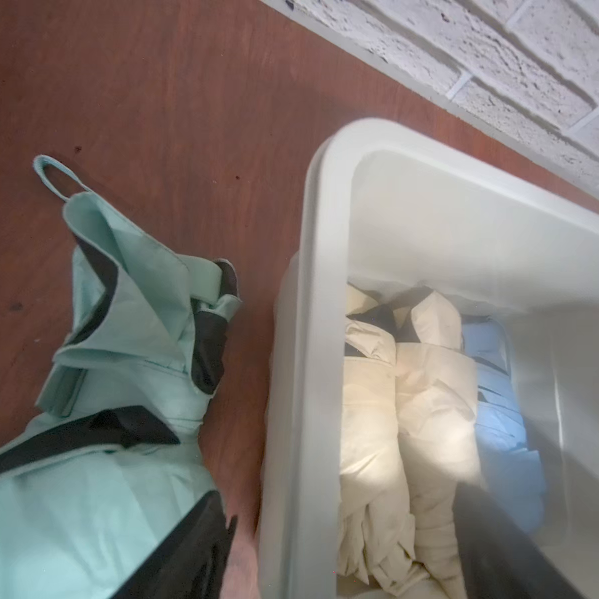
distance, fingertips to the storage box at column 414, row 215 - 12 cm
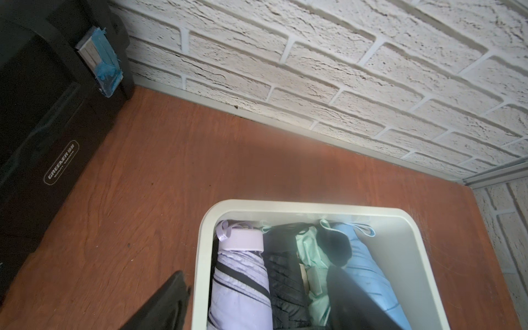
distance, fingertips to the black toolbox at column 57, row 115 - 27 cm
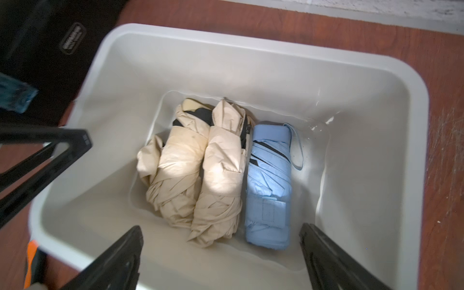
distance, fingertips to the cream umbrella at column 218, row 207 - 11 cm
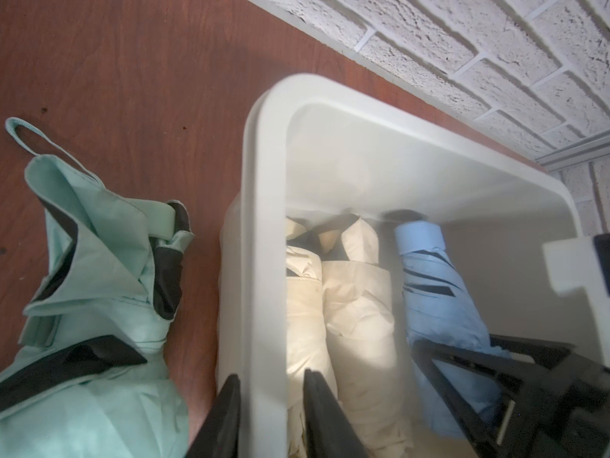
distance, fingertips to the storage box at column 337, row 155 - 11 cm
